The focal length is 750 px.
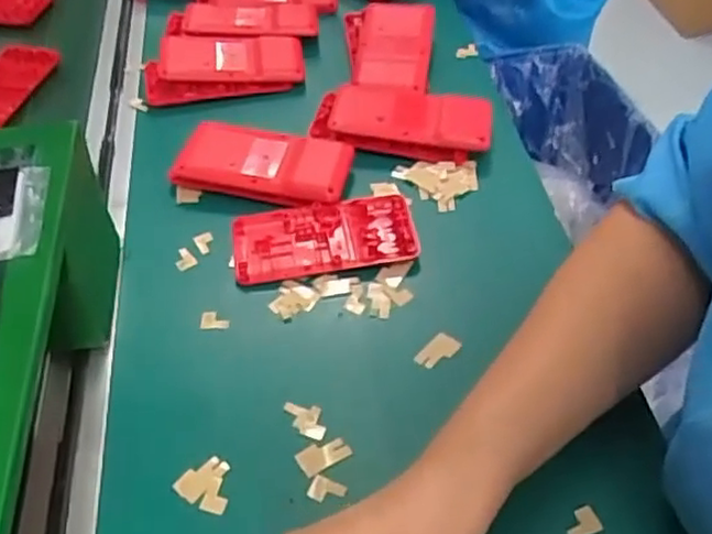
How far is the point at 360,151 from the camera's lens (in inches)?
22.11

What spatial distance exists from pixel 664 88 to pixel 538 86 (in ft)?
3.86

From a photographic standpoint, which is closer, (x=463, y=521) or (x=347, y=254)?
(x=463, y=521)

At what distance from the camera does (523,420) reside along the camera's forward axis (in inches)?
13.48

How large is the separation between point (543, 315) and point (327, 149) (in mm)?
224

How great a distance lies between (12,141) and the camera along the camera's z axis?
0.41 metres

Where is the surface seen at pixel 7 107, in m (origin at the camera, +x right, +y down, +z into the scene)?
(-0.289, -0.132, 0.602)

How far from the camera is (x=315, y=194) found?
0.52m

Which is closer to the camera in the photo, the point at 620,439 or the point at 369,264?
the point at 620,439

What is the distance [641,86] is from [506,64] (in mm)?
1184

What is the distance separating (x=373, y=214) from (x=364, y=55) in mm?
178

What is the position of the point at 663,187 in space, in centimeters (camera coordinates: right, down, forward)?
(15.2, -4.0, 37.7)

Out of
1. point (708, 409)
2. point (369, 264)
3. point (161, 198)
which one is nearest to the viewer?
point (708, 409)

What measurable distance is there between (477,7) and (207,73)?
0.48 metres

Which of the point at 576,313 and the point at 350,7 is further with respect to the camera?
the point at 350,7

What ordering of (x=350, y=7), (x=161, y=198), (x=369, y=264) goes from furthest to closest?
1. (x=350, y=7)
2. (x=161, y=198)
3. (x=369, y=264)

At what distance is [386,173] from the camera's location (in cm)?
56.0

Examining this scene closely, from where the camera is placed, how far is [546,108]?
0.93 metres

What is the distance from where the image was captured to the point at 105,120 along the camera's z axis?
0.59m

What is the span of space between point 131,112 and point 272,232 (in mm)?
191

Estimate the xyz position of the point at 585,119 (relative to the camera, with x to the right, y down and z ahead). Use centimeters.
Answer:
(28.2, -18.2, 92.7)

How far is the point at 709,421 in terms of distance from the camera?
0.29 m

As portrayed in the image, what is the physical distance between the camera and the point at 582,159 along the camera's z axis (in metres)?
0.93
